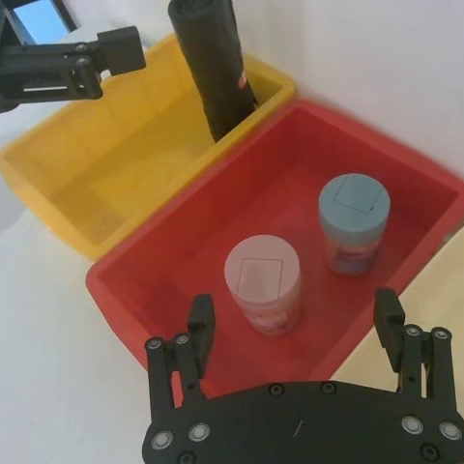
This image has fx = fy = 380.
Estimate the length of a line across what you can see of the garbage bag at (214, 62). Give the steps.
Actual size: about 4.3 cm
Edge pixels: (191, 71), (241, 53)
Apparent size = sqrt((241 - 191)^2 + (71 - 53)^2) = 53 px
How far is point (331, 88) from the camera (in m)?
0.334
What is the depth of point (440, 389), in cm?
12.5
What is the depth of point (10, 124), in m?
0.465
